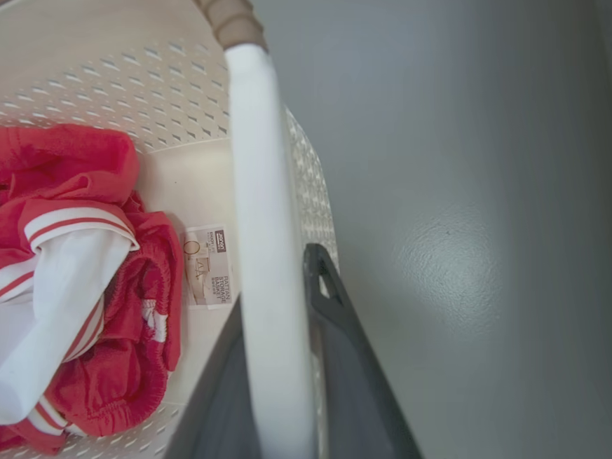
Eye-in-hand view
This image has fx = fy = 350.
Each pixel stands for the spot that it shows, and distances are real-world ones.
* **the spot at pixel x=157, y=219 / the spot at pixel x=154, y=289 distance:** 4.3 centimetres
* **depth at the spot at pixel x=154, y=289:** 20.5 centimetres
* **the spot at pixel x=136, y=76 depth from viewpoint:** 15.9 centimetres
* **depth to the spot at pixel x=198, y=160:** 22.2 centimetres
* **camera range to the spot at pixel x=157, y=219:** 20.5 centimetres
